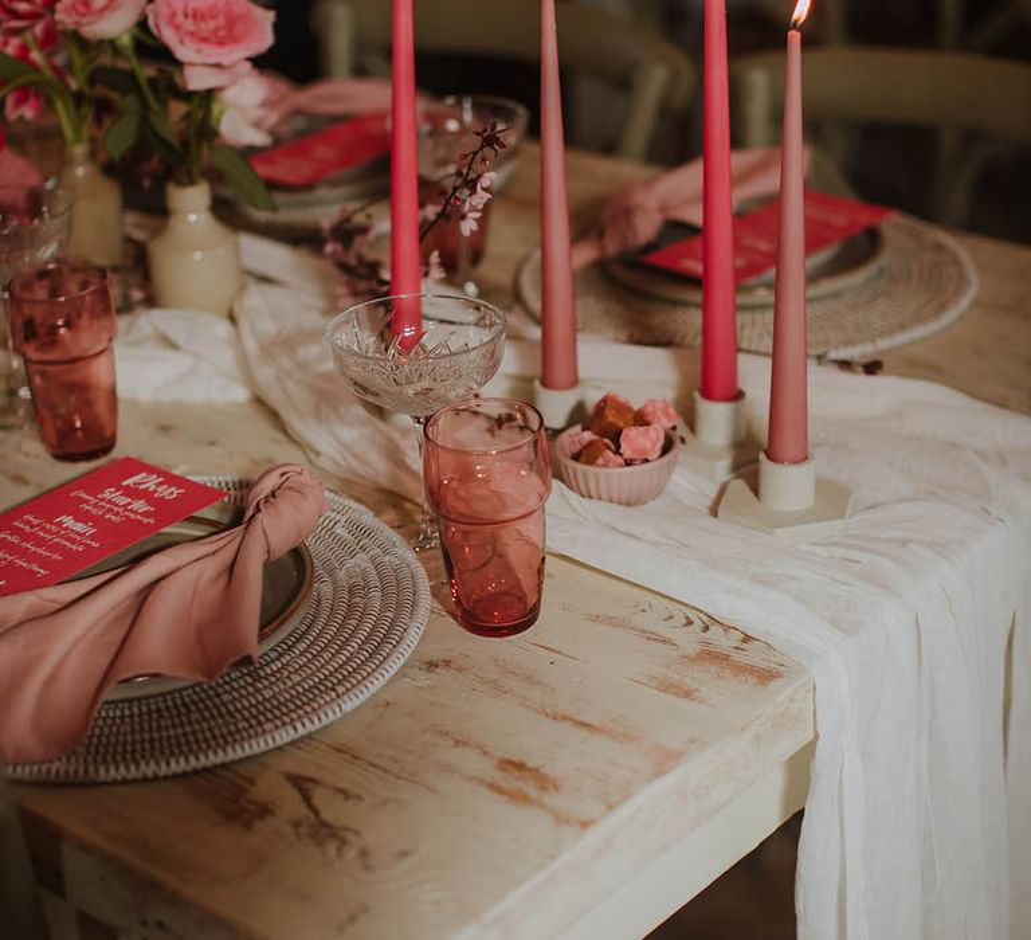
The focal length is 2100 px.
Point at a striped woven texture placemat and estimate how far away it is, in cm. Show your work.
Pixel: (285, 674)
Edges: (19, 779), (422, 566)
Size in the image = √((422 - 19)² + (779 - 566)²) = 456 px
Actual size ≈ 25.0 cm
Depth = focal length · actual size / size in the image = 2100 · 25.0 / 456 = 115.1 cm
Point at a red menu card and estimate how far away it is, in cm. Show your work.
Pixel: (764, 235)
Edges: (641, 259), (888, 208)
Size in the image = √((888 - 641)² + (259 - 208)²) = 252 px
Actual size ≈ 19.4 cm
Depth = focal length · actual size / size in the image = 2100 · 19.4 / 252 = 161.7 cm
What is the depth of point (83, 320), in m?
1.371
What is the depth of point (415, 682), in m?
1.167
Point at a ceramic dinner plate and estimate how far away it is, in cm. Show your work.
Pixel: (760, 288)
Edges: (612, 279), (881, 261)
Size in the image = √((881 - 612)² + (279 - 261)²) = 270 px
Actual size ≈ 20.4 cm
Depth = focal length · actual size / size in the image = 2100 · 20.4 / 270 = 158.7 cm
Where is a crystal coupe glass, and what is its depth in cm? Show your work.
Pixel: (422, 364)
Edges: (414, 547), (422, 294)
Size in the image = √((422 - 414)² + (547 - 294)²) = 253 px
Actual size ≈ 15.3 cm
Depth = focal length · actual size / size in the image = 2100 · 15.3 / 253 = 127.0 cm
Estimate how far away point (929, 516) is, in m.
1.273
